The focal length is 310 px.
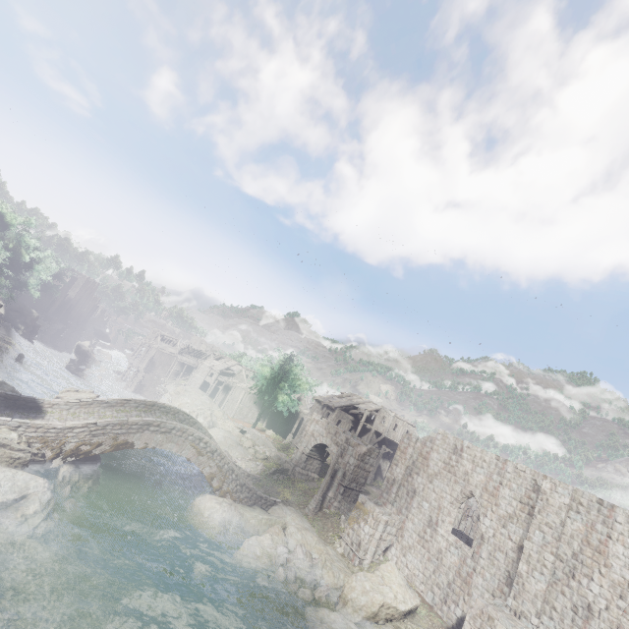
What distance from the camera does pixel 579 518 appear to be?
16031mm

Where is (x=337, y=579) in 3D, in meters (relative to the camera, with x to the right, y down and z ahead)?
(1.37, 15.76, 18.72)

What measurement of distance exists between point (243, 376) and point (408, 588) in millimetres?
44102

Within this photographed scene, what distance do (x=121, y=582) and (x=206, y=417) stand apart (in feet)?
88.4

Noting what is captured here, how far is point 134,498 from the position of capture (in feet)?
63.5

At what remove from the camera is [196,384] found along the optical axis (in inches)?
2549

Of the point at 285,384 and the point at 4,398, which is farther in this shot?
the point at 285,384

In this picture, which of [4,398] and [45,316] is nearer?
[4,398]

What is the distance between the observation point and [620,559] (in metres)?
14.4

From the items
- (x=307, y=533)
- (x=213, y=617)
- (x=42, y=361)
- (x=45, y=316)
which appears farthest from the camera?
(x=45, y=316)

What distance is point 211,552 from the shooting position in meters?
17.7

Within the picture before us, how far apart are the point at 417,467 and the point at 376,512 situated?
4.58 meters

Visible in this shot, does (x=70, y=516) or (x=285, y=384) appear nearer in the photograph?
(x=70, y=516)

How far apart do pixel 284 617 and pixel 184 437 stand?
10848 millimetres

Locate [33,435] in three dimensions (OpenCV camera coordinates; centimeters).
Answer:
(-1421, 614, 1592)

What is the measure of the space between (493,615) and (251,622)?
11.0 meters

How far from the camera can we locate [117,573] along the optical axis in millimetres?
13602

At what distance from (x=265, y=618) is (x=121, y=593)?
21.5 feet

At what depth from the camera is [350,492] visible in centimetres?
2725

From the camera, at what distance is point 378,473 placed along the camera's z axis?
41.6 m

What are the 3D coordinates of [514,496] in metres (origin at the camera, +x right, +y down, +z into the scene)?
(11.71, 10.67, 18.41)

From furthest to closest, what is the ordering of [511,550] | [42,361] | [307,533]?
[42,361]
[307,533]
[511,550]

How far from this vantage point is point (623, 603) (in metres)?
13.7
